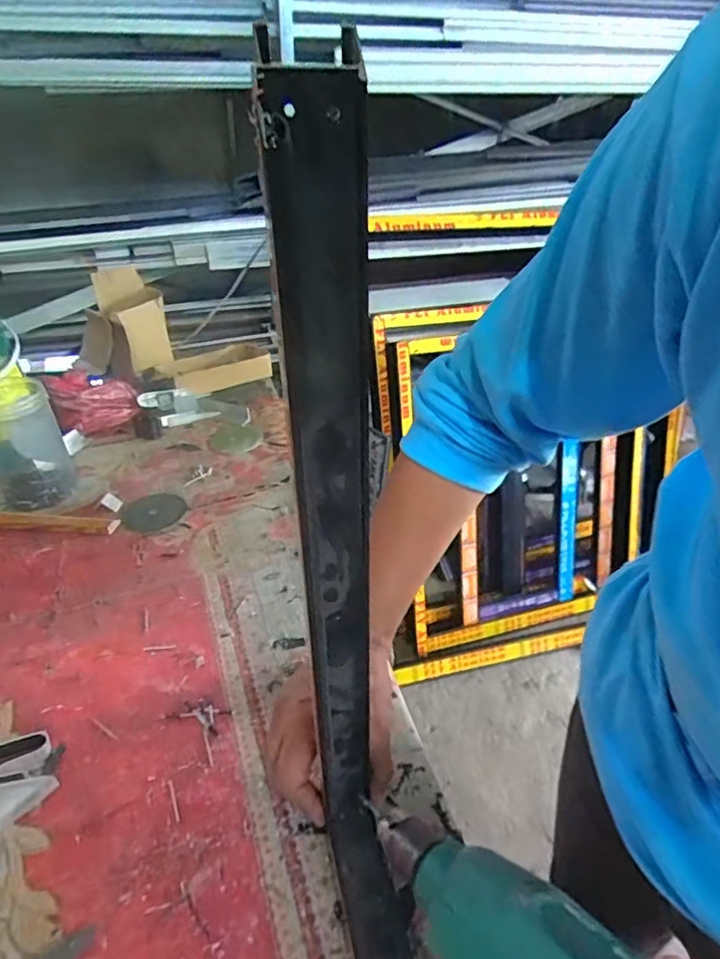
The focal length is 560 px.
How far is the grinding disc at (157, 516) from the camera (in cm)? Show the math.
Opposite edges: (121, 525), (185, 501)
True size ≈ 9.7 cm
Size in pixels = √((185 − 121)² + (525 − 501)²) = 68 px
Depth = focal length × true size / size in pixels = 560 × 9.7 / 68 = 79.9 cm
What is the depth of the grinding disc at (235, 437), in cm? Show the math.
Opposite edges: (208, 439), (262, 439)
True size ≈ 9.0 cm
Size in pixels = 262 − 208 = 54 px
Depth = focal length × true size / size in pixels = 560 × 9.0 / 54 = 93.3 cm
